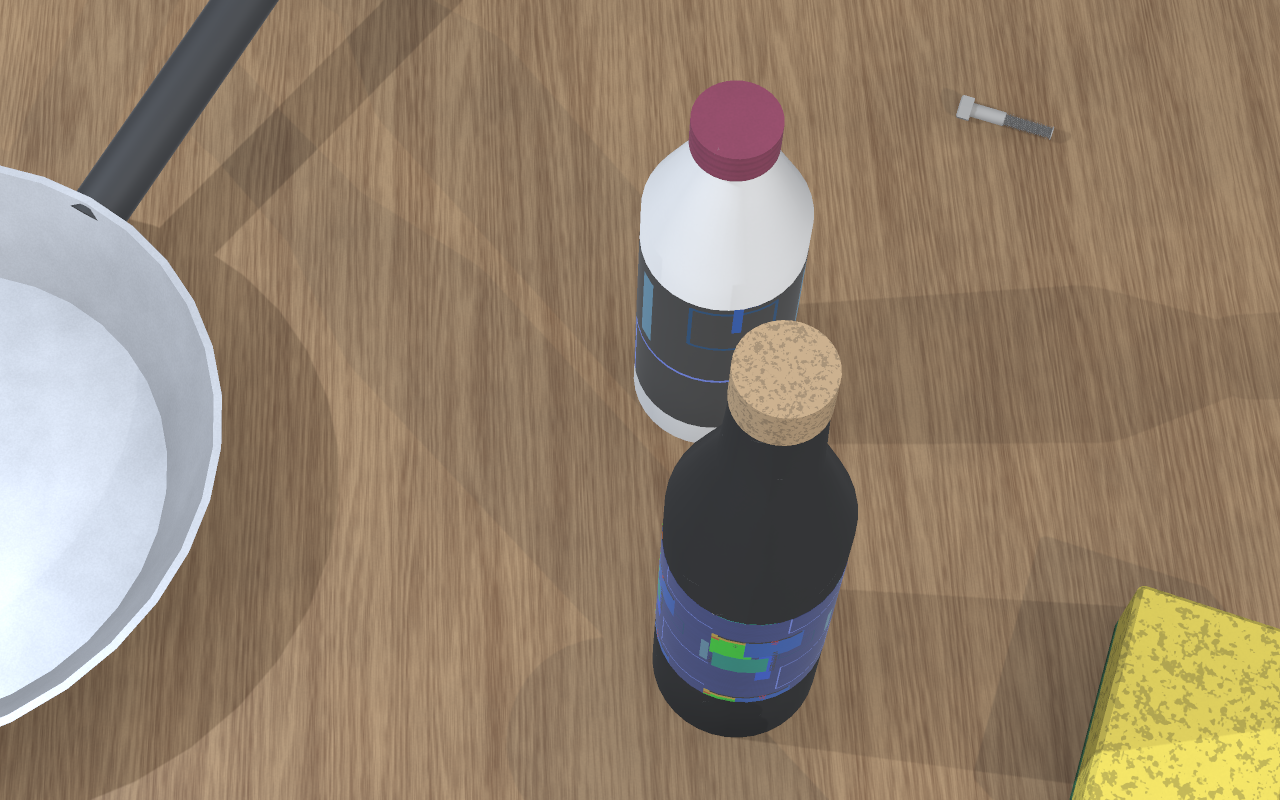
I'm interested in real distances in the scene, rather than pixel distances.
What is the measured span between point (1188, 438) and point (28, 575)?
443 millimetres

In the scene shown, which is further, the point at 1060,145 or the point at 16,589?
the point at 1060,145

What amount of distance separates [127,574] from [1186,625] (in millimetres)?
384

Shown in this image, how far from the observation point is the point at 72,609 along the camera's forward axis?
77.9 centimetres

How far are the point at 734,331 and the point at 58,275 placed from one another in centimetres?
27.8

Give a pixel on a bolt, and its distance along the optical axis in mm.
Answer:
(999, 117), 882 mm

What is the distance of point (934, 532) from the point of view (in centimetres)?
80.5

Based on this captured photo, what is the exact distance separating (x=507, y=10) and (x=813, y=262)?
0.177 metres

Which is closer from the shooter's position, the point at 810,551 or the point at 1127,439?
the point at 810,551

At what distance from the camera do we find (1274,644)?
74.7cm

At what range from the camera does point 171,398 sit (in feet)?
2.647

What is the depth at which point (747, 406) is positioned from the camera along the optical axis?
571 millimetres

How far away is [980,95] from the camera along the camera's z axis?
35.24 inches

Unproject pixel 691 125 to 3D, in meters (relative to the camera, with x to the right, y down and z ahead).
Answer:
(0.016, -0.087, 0.672)

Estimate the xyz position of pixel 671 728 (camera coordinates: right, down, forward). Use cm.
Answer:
(1.1, 11.9, 76.8)

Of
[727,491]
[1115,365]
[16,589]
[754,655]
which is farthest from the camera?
[1115,365]

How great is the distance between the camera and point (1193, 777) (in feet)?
2.377

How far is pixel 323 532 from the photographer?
79.9cm
